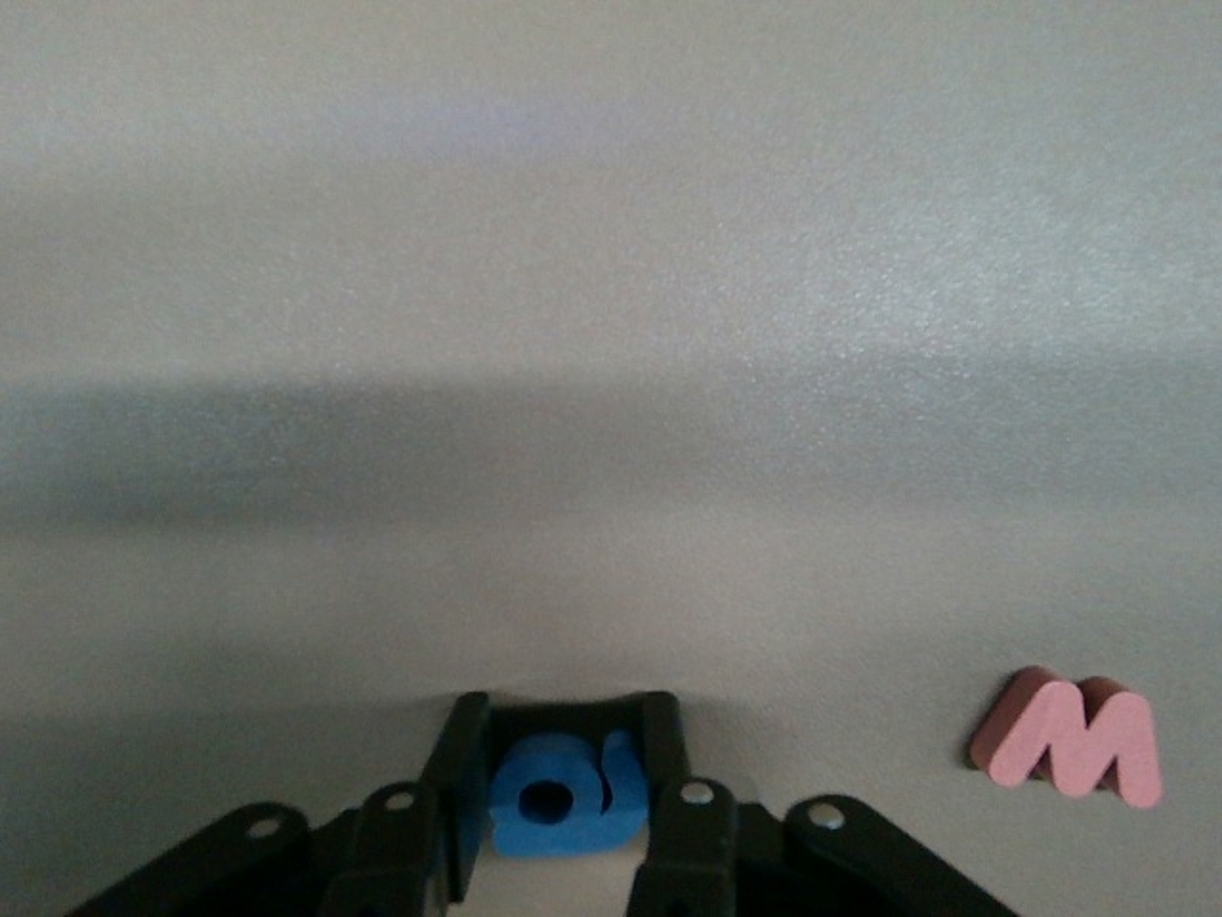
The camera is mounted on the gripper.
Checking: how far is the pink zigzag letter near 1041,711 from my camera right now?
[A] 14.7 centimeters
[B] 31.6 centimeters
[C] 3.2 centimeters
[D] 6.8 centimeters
A
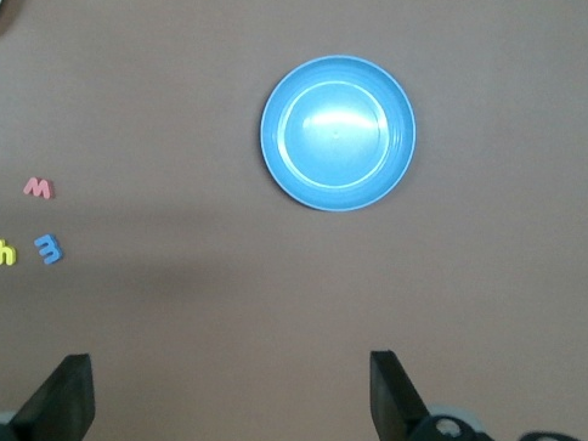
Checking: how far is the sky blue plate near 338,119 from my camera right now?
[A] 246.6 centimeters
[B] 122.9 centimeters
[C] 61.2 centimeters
C
